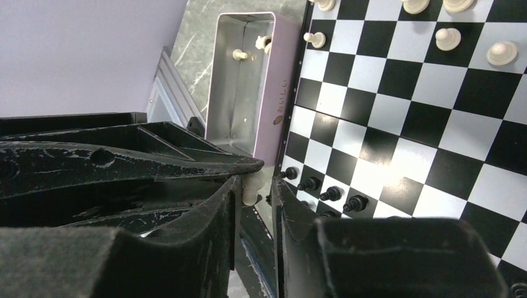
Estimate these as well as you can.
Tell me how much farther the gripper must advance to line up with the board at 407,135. About 7.8 centimeters.
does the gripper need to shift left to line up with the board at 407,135 No.
